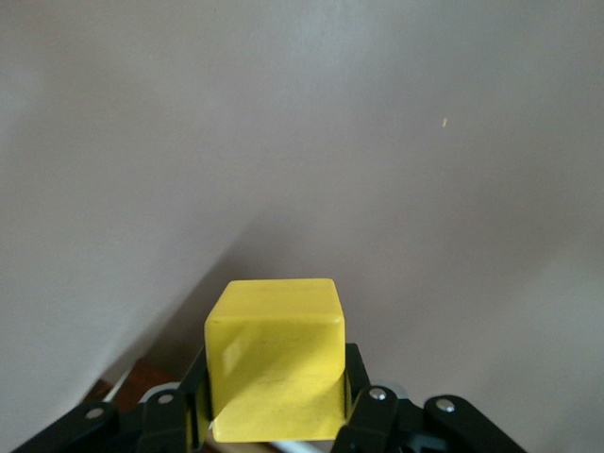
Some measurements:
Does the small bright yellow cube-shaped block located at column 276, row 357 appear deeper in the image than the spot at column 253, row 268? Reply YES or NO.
NO
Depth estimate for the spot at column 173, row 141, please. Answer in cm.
40.4 centimetres
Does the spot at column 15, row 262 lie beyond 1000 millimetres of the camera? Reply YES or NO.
NO
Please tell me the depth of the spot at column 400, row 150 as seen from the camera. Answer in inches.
16.8 inches
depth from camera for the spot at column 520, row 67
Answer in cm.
41.7 centimetres
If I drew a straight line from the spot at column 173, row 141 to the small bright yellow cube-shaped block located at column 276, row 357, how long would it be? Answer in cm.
33.9 centimetres
